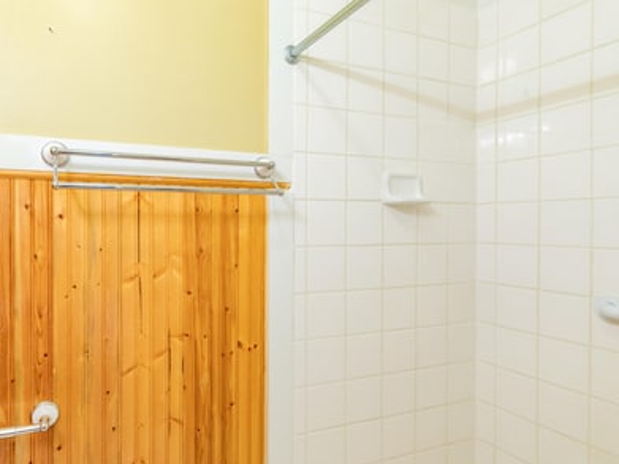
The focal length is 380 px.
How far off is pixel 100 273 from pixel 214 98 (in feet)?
1.92

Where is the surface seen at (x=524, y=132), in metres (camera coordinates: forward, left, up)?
(1.44, -0.71, 0.34)

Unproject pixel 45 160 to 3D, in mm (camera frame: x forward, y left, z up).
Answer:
(867, 663, 178)

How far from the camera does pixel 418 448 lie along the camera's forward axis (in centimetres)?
144

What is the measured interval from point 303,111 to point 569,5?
2.88 feet

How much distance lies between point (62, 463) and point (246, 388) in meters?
0.51

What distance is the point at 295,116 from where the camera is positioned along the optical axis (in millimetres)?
1207

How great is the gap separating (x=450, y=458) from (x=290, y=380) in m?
0.75

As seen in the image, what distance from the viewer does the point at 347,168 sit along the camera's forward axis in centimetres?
130

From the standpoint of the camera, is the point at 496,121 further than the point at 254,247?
Yes

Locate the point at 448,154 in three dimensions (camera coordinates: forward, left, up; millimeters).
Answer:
(1515, -489, 285)

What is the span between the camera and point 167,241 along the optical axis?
3.36 ft

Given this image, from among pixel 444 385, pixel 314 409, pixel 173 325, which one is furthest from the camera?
pixel 444 385

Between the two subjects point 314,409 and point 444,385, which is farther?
point 444,385

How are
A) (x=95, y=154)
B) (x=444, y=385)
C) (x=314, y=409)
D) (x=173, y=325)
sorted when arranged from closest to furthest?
(x=95, y=154), (x=173, y=325), (x=314, y=409), (x=444, y=385)

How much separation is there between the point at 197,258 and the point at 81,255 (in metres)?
0.30

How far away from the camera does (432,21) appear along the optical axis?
147cm

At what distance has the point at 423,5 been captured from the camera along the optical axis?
57.1 inches

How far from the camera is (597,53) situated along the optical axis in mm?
1272

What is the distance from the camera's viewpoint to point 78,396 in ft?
2.98

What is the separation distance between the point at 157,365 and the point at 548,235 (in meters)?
1.28

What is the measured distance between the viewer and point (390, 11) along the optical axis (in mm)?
1377
